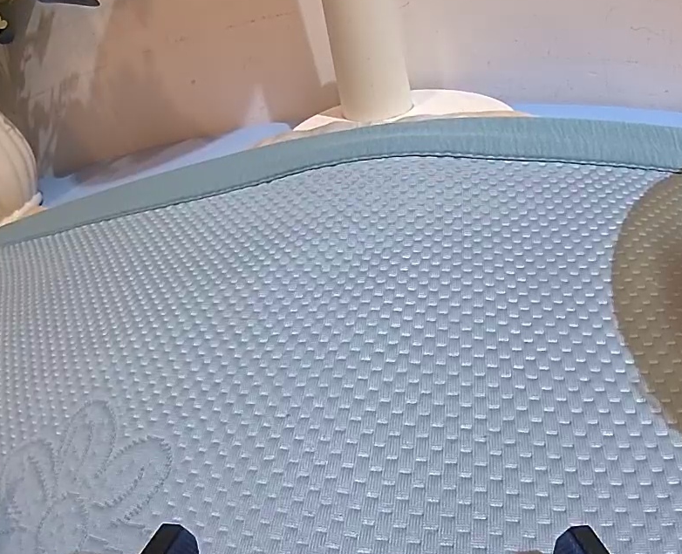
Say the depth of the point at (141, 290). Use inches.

about 10.2 in

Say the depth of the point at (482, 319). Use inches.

about 7.5 in

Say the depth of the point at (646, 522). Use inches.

about 4.5 in

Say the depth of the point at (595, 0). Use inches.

about 13.0 in

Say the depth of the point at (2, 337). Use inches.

about 10.2 in

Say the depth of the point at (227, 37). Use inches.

about 16.5 in

